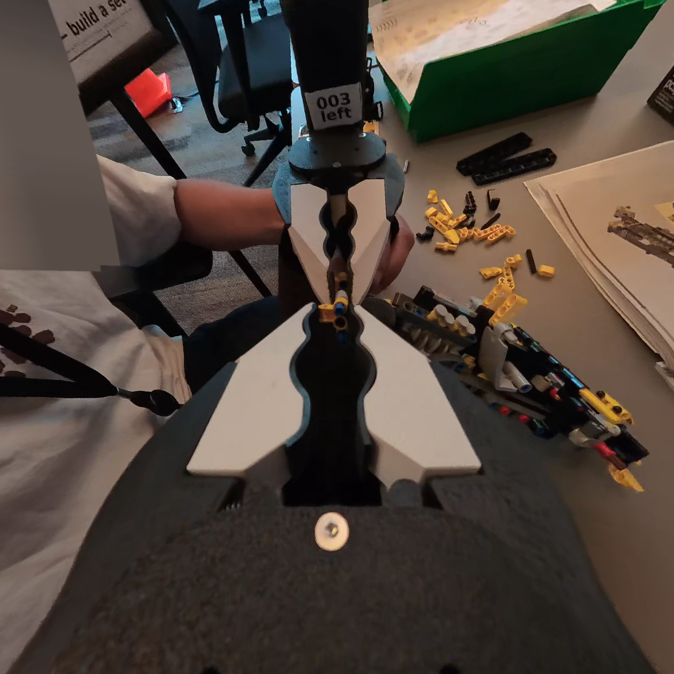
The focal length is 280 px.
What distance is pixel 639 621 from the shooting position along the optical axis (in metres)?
0.20

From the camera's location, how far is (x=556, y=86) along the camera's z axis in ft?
1.26

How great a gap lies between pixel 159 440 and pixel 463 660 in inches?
2.79

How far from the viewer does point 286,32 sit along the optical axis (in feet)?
3.50

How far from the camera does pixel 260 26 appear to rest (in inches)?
44.86

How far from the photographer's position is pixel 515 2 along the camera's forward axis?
381 millimetres

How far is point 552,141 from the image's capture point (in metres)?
0.39

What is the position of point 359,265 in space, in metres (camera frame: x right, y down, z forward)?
(0.013, -0.040, 0.161)

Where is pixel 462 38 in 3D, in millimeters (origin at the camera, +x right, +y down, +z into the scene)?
(168, -399, 377)

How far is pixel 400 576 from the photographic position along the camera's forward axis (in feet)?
0.14

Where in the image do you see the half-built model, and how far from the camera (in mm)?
(510, 372), 174 mm

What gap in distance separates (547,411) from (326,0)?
27.1 cm

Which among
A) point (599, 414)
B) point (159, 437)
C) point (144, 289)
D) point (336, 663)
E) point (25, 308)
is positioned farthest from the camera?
point (144, 289)

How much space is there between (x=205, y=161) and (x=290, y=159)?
5.945ft

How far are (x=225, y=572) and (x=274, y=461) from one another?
23mm

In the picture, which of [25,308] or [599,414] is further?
[25,308]

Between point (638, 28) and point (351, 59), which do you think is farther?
point (638, 28)

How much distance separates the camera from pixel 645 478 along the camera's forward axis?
23.2 cm
